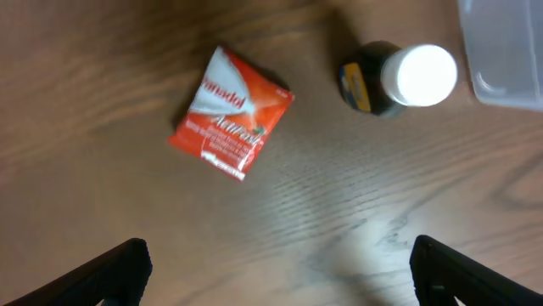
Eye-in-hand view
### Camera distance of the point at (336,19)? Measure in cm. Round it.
Its depth is about 23 cm.

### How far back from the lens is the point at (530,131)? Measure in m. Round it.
That's 0.26 m.

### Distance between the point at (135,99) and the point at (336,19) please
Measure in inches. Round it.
About 8 in apart.

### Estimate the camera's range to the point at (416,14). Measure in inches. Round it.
Approximately 9 in.

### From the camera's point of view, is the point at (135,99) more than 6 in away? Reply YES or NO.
YES.

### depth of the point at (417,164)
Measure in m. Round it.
Somewhere near 0.26 m.

